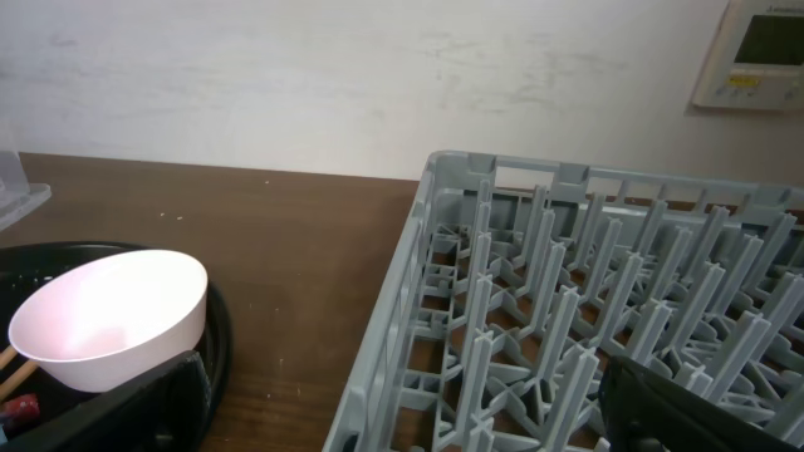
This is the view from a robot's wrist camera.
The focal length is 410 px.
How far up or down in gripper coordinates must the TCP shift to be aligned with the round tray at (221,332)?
Down by 0.128 meters
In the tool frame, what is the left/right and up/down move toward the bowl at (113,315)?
Left by 0.235 meters; down by 0.135 meters
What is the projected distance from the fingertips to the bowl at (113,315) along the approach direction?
0.198 meters
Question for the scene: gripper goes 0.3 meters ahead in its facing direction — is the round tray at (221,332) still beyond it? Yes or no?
No
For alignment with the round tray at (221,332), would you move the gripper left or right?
Left
